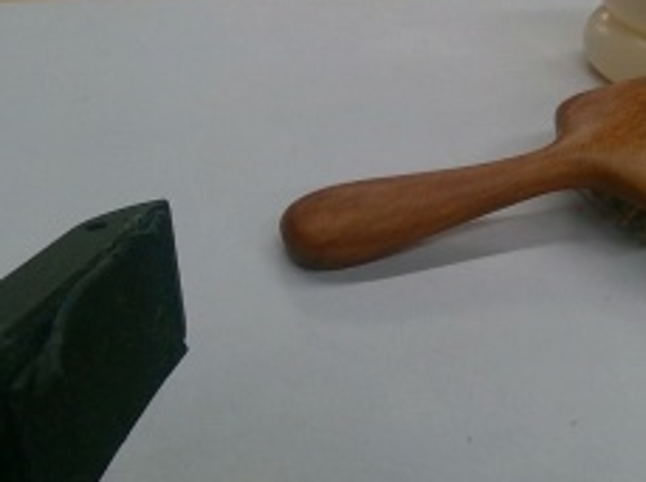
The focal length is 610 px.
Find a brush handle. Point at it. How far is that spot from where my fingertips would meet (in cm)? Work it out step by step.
Where the fingertips would meet: pixel (472, 222), depth ≈ 11.2 cm
Brush handle: pixel (362, 218), depth ≈ 19.3 cm
Forward = object depth - fingertip depth = 19.3 - 11.2 = 8.1 cm
Right of the fingertips ≈ -2.7 cm
Down from the fingertips ≈ 0.0 cm
Distance = √(forward² + right² + down²) = √(8.1² + (-2.7)² + 0.0²) = 8.5 cm
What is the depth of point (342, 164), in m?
0.25
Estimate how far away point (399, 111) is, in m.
0.29
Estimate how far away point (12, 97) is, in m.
0.26
